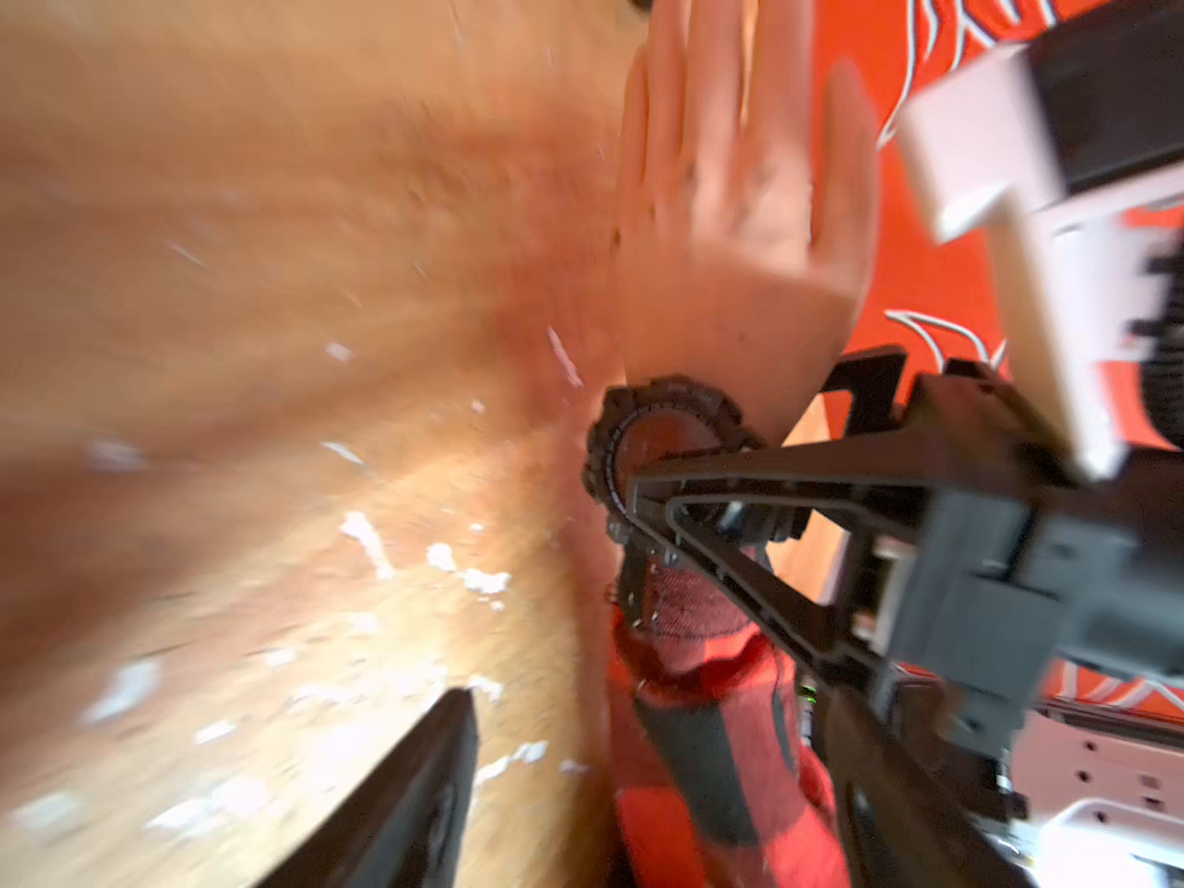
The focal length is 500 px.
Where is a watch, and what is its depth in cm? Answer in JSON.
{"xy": [670, 417], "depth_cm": 16.8}
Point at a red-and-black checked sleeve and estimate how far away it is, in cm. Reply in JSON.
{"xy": [724, 803], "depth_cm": 17.6}
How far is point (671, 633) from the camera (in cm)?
18.4
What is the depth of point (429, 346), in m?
0.164
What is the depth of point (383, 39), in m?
0.158
